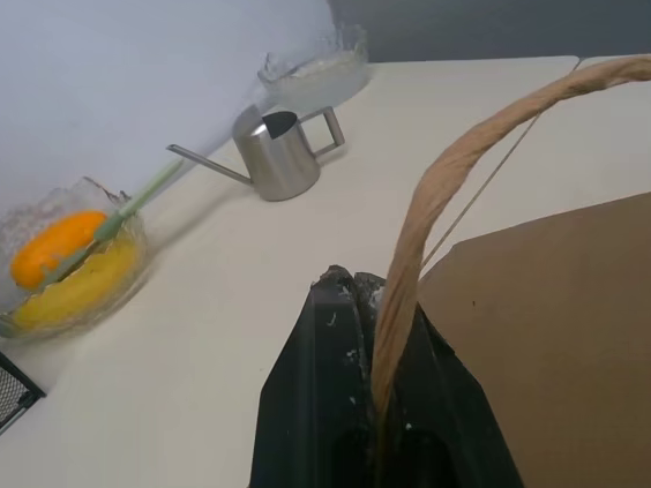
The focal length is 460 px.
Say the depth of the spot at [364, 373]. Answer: 6.1 centimeters
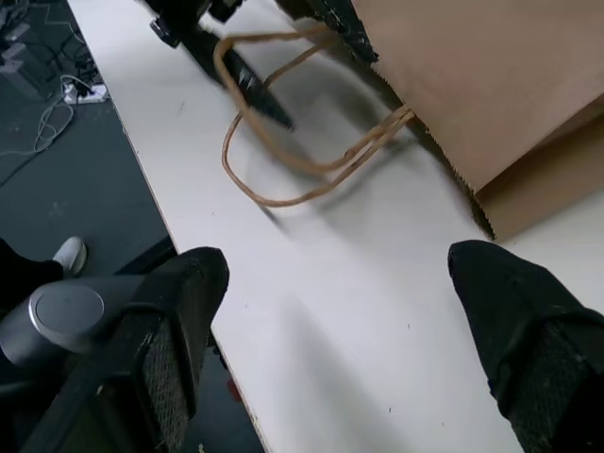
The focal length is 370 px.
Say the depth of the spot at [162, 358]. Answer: 6.3 centimeters
